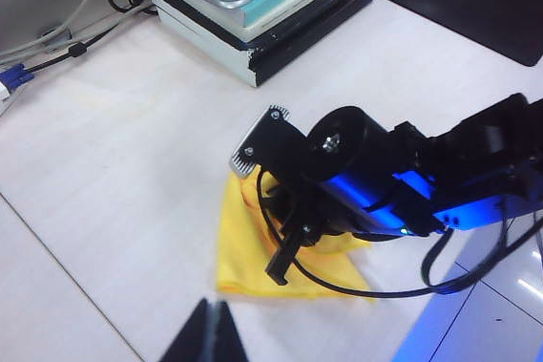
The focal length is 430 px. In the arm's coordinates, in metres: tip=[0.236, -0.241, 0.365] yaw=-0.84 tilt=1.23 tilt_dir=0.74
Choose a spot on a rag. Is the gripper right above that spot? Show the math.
Rag: pixel (247, 252)
Spot straight below the gripper: below the picture
Error right in the picture ≈ -0.010 m
Error up in the picture ≈ 0.172 m
Picture right, in the arm's axes = (cos(yaw), sin(yaw)) = (cos(-0.84), sin(-0.84)) = (0.667, -0.745)
Picture up, in the arm's axes = (-sin(yaw), cos(yaw)) = (0.745, 0.667)
Move = error right × picture right + error up × picture up = -0.010 × (0.667, -0.745) + 0.172 × (0.745, 0.667) = (0.121, 0.122) m
Target = tip + move = (0.236, -0.241) + (0.121, 0.122) = (0.357, -0.119) m
Length of the move = √(0.121² + 0.122²) = 0.172 m
Lined up (within 0.02 m)? 0.172 ≥ 0.02, so no
